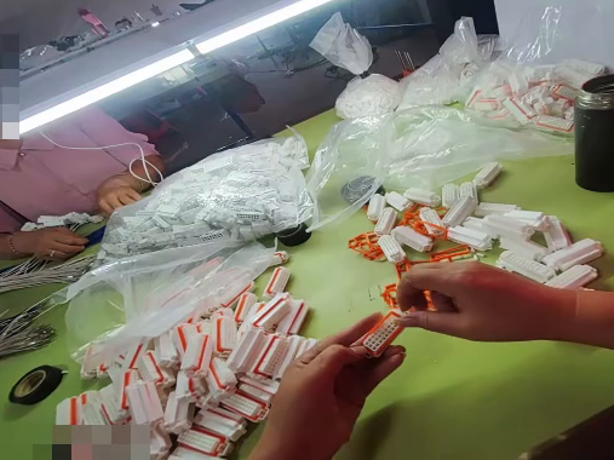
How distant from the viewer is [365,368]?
340 mm

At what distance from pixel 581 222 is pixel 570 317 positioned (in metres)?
0.219

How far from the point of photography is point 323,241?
56.5 centimetres

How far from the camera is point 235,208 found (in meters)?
0.583

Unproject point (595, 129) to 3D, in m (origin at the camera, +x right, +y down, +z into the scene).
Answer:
(0.293, -0.136, 0.357)

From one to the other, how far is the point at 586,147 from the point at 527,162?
13.0 cm

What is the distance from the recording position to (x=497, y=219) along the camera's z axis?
0.400 meters

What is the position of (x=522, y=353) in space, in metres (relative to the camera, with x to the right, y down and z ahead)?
(0.183, 0.140, 0.310)

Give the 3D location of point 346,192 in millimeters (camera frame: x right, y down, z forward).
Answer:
(62, -74, 593)

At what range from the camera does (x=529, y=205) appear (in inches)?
17.50

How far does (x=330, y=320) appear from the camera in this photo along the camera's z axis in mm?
446

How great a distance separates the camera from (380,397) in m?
0.334

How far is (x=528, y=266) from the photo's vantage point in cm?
36.3

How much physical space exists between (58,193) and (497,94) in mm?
1003

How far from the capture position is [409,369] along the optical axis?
13.84 inches

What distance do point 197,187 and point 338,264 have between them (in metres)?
0.276
